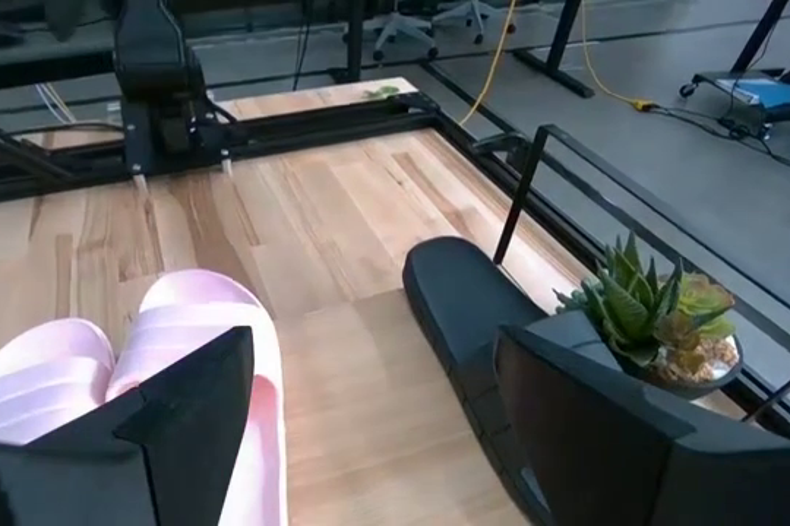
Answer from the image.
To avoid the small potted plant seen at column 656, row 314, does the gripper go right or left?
left
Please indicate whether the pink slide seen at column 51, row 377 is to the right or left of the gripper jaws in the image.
left
